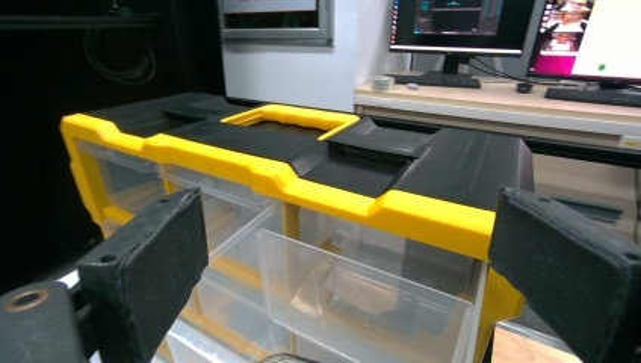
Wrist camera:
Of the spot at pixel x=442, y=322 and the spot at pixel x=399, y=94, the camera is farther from the spot at pixel x=399, y=94.
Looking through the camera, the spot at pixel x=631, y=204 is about 1.2 m away.
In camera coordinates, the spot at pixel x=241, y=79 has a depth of 1.6 m.
